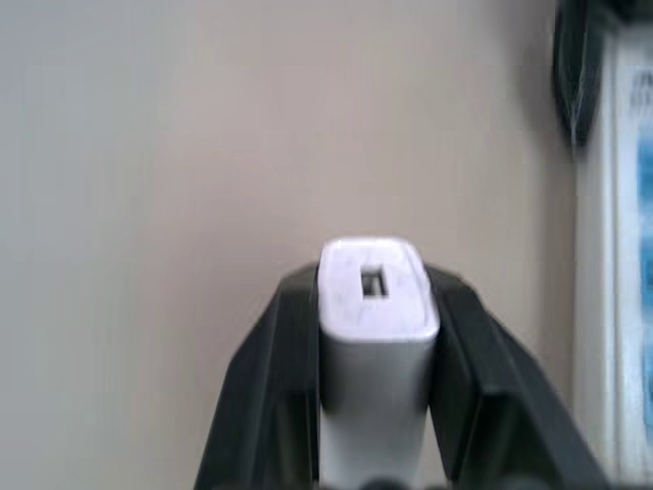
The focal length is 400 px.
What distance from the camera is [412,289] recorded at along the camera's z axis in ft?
0.252

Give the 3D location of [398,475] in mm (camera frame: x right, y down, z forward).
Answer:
(15, 48, 83)

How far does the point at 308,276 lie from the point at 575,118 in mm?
156

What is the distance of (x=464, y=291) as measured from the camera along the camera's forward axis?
7.7 centimetres

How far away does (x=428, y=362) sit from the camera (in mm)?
70

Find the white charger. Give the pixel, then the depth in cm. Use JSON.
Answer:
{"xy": [374, 307], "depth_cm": 7.3}

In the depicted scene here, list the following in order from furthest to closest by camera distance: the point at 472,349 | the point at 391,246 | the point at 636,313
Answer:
the point at 636,313 > the point at 391,246 > the point at 472,349

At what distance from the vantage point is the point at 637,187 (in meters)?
0.158

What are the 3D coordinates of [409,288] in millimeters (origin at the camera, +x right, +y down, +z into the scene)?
(16, 8, 77)

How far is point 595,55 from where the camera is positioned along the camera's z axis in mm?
168

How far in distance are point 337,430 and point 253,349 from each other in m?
0.027

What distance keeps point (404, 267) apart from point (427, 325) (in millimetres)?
17

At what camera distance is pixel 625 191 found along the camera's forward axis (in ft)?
0.520

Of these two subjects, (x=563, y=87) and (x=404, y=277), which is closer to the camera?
(x=404, y=277)

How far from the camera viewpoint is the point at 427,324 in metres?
0.069

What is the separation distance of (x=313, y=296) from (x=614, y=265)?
13.6 cm

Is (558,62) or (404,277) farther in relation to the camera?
(558,62)

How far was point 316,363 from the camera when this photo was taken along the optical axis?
6.2 centimetres
